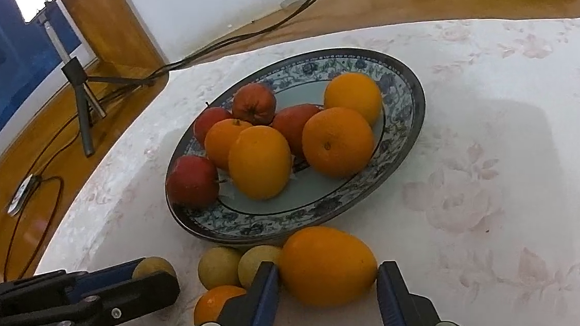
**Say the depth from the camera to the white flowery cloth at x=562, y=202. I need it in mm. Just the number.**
120

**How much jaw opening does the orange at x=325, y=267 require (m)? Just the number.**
0.037

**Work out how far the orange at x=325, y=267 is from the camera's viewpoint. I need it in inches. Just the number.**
4.4

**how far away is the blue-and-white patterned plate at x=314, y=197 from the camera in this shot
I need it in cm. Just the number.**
16.5

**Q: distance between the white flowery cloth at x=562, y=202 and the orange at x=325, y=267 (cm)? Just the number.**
11.4

